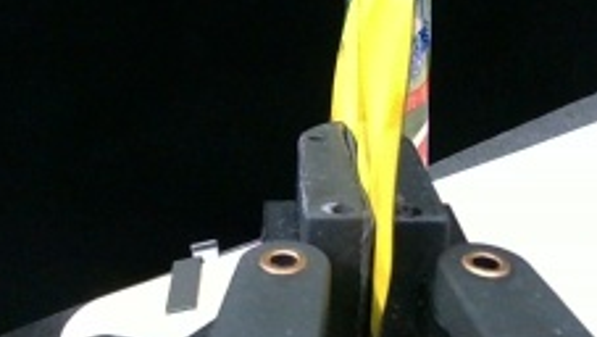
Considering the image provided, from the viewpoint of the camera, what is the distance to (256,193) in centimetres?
99.1

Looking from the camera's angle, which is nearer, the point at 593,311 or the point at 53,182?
the point at 593,311

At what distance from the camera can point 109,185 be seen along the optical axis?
3.034 ft

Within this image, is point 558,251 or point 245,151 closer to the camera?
point 558,251

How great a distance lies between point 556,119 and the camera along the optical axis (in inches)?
42.46

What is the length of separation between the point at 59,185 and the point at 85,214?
0.070 metres

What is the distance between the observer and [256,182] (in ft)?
3.210

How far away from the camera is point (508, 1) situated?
2.963 ft

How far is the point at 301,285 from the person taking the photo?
0.067 m

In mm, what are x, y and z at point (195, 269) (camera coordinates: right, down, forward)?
(-71, 69, 400)

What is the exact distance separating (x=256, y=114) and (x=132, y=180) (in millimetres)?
229

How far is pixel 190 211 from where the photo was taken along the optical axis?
98.5 centimetres

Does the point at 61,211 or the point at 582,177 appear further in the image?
the point at 61,211

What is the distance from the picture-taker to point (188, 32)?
2.634ft

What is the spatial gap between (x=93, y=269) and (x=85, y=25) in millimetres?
456

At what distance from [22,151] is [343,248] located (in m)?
0.895

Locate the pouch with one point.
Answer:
(382, 35)

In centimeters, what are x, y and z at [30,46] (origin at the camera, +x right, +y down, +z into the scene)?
(-36.9, -16.8, 77.0)
